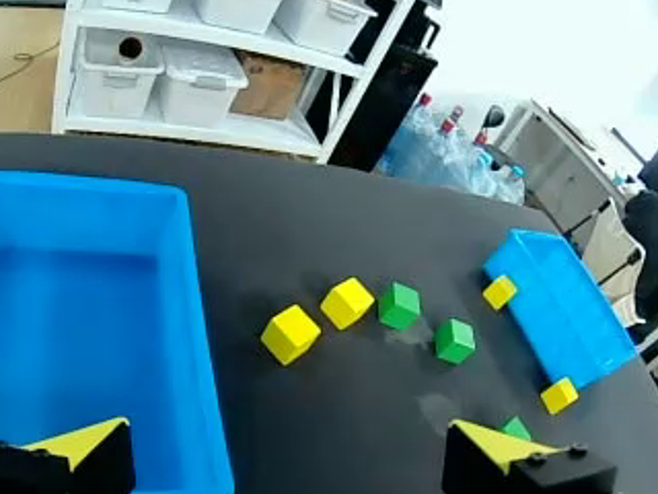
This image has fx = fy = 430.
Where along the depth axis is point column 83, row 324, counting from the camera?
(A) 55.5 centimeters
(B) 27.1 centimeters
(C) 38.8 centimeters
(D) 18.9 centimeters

(B) 27.1 centimeters

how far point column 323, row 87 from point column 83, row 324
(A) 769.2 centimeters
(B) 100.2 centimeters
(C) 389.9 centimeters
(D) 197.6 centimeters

(D) 197.6 centimeters

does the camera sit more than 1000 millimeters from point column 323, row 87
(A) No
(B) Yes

(B) Yes

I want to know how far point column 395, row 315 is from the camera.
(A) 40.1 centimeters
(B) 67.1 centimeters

(A) 40.1 centimeters

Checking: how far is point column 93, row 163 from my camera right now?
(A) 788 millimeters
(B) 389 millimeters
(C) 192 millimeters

(B) 389 millimeters

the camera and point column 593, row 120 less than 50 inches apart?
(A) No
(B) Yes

(A) No

